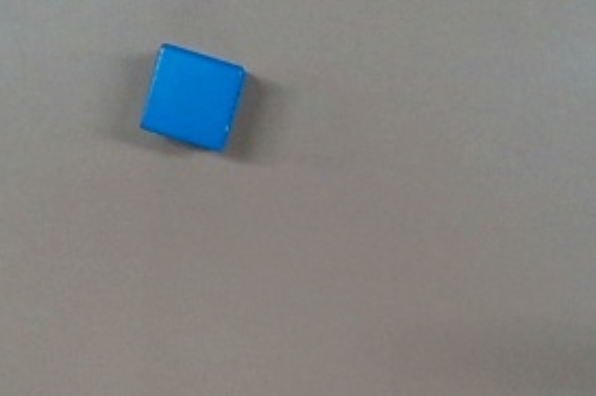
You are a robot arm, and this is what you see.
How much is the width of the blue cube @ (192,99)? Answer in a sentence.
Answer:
A grasp on the blue cube @ (192,99) requires a jaw opening of about 50mm.
